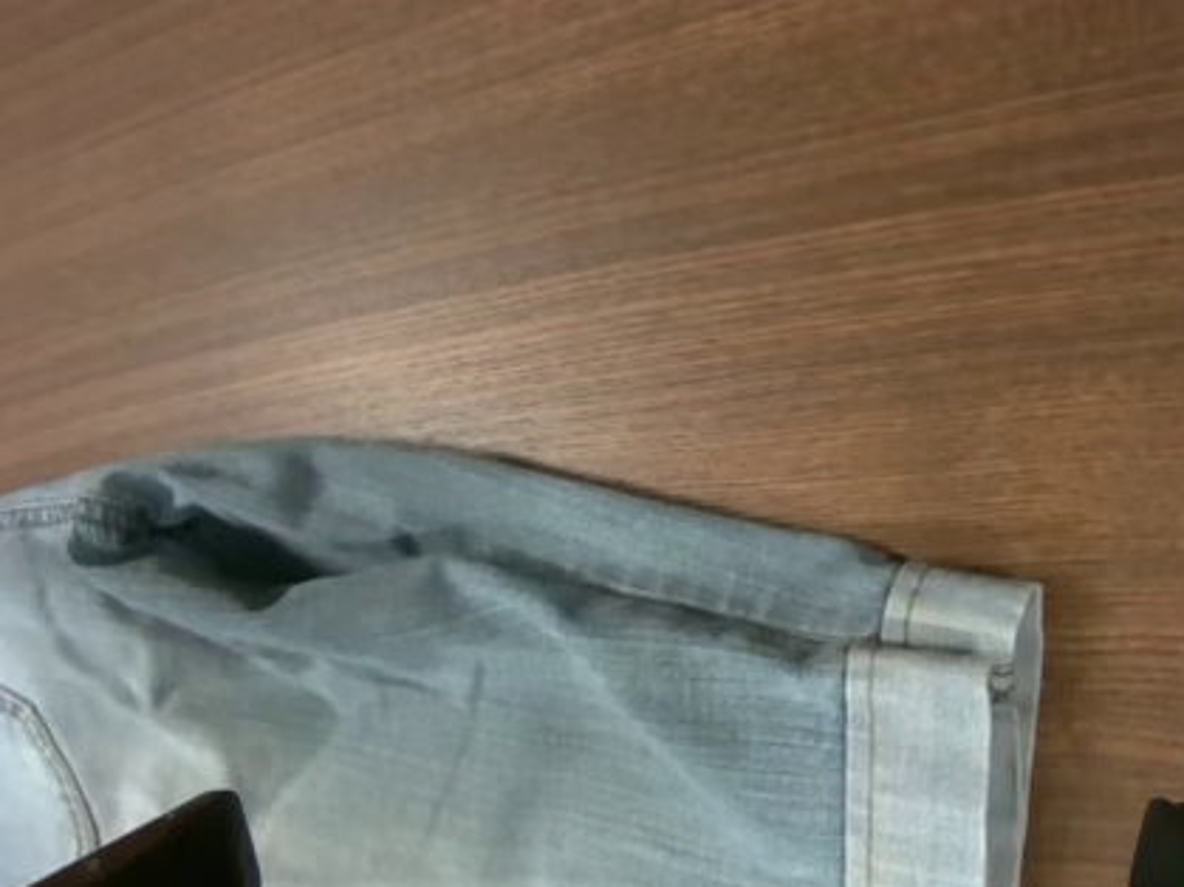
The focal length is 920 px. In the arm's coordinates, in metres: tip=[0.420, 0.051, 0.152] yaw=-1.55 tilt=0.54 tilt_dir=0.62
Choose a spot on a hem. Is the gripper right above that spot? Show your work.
Hem: pixel (933, 764)
Going straight down, the gripper lands at: (894, 654)
Gap right in the image ≈ 0.009 m
Gap up in the image ≈ -0.025 m
Image right, in the arm's axes = (cos(yaw), sin(yaw)) = (cos(-1.55), sin(-1.55)) = (0.021, -1.000)
Image up, in the arm's axes = (-sin(yaw), cos(yaw)) = (1.000, 0.021)
Move = gap right × image right + gap up × image up = 0.009 × (0.021, -1.000) + (-0.025) × (1.000, 0.021) = (-0.025, -0.010) m
Target = tip + move = (0.420, 0.051) + (-0.025, -0.010) = (0.395, 0.041) m
Distance to move = √((-0.025)² + (-0.010)²) = 0.027 m
Lined up (within 0.02 m)? 0.027 ≥ 0.02, so no
